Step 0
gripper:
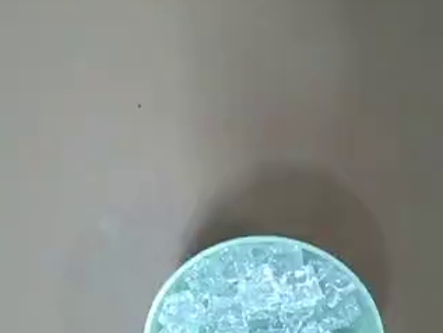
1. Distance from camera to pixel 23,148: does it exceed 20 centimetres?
yes
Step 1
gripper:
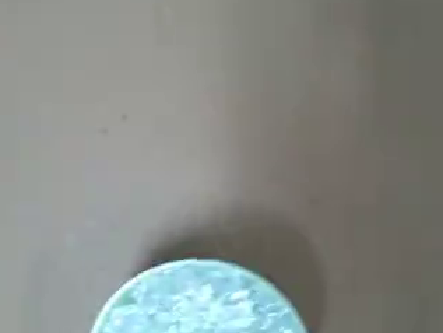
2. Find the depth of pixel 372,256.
around 36.0 centimetres
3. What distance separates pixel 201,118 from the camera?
around 36.4 centimetres
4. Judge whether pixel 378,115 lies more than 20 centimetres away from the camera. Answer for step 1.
yes
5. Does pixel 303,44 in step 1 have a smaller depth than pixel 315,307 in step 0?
no
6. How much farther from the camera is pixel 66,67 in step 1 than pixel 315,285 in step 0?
7.2 centimetres
